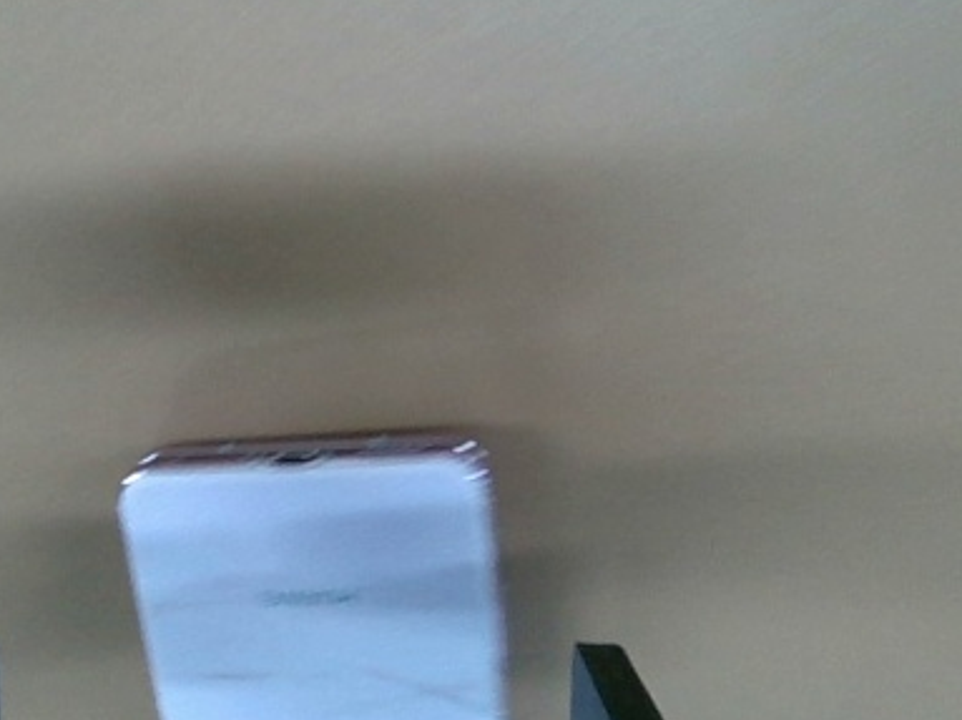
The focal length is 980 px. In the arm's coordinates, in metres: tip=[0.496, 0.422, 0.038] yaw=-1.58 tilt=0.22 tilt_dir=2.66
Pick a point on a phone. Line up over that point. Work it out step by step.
Phone: pixel (320, 628)
Going straight down, the gripper lands at: (301, 603)
Offset right in the image ≈ 0.003 m
Offset up in the image ≈ -0.005 m
Image right, in the arm's axes = (cos(yaw), sin(yaw)) = (cos(-1.58), sin(-1.58)) = (-0.009, -1.000)
Image up, in the arm's axes = (-sin(yaw), cos(yaw)) = (1.000, -0.009)
Move = offset right * image right + offset up * image up = 0.003 * (-0.009, -1.000) + (-0.005) * (1.000, -0.009) = (-0.005, -0.003) m
Goal = tip + move = (0.496, 0.422) + (-0.005, -0.003) = (0.491, 0.419) m
Distance to move = sqrt((-0.005)^2 + (-0.003)^2) = 0.006 m
Lined up to begin with (within 0.02 m)? 0.006 < 0.02, so yes
